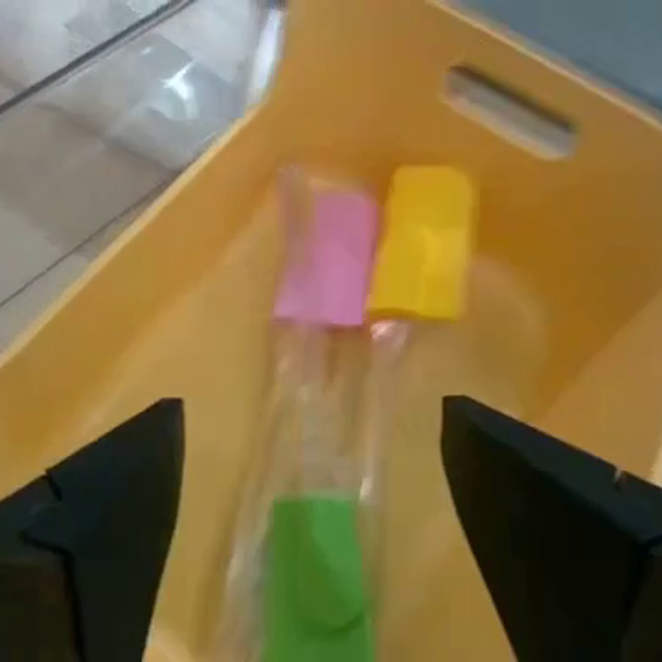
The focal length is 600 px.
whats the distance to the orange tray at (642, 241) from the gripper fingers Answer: approx. 14.5 cm
